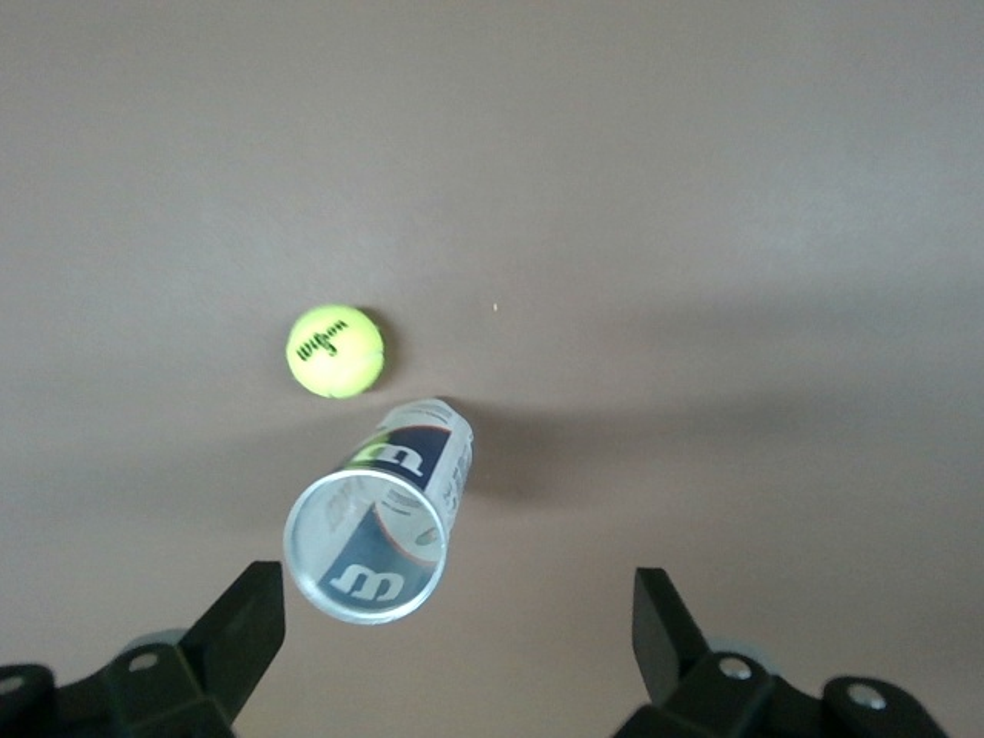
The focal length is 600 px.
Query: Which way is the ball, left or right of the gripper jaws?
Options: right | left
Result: left
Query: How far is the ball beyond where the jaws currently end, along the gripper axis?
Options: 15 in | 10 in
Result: 10 in
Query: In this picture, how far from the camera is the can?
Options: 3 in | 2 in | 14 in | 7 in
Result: 14 in
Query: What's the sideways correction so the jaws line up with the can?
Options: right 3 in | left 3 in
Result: left 3 in
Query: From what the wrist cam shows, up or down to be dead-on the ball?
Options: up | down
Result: up
